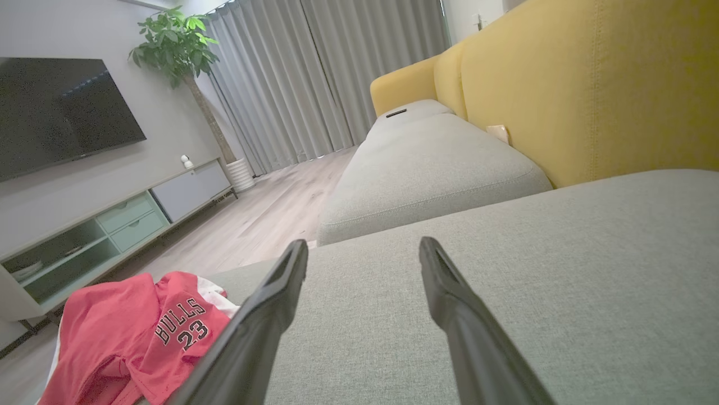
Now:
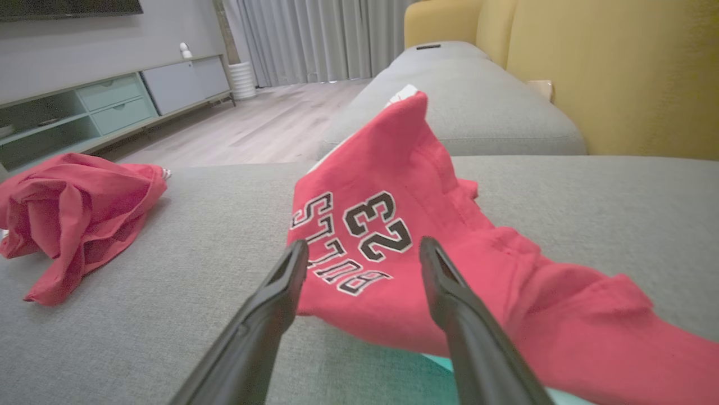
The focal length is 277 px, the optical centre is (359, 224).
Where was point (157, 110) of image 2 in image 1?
[168, 219]
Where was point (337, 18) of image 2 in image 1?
[313, 105]
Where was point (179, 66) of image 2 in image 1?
[183, 176]
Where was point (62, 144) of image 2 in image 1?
[86, 269]
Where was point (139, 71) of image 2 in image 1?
[149, 188]
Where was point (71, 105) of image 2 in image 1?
[92, 231]
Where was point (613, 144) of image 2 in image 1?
[567, 171]
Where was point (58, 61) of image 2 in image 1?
[76, 195]
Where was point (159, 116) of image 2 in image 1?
[171, 223]
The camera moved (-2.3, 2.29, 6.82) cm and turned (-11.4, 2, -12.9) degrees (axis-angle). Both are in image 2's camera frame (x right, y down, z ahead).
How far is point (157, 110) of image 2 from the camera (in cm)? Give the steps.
Same point in image 1: (168, 219)
Lens distortion: small
Corrected for the turn = (168, 219) rotated by (11.4, -2, 12.9) degrees = (158, 115)
Parallax in y = 115 - 110 = 5 px, too small to triangulate
Depth by eye ≈ 206.1 cm
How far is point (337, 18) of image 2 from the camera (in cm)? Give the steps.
Same point in image 1: (313, 105)
Lens distortion: small
Corrected for the turn = (313, 105) rotated by (11.4, -2, 12.9) degrees = (335, 22)
Parallax in y = 22 - 18 = 4 px, too small to triangulate
Depth by eye ≈ 315.5 cm
